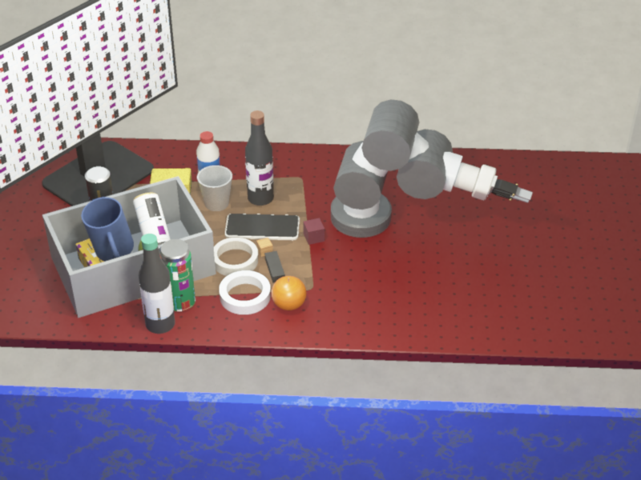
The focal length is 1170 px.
Measured point to point, the mug located at (107,229) and the phone located at (262,226) are 38 cm apart.
Measured in 3D, the distance from the monitor located at (82,92) to the cube located at (264,246) is 52 cm.
The depth of the monitor located at (82,92) is 253 cm.
Seen from the camera, the mug located at (107,229) lies at a depth of 233 cm.
Measured point to point, point (243,231) and point (202,358) are 95 cm apart.
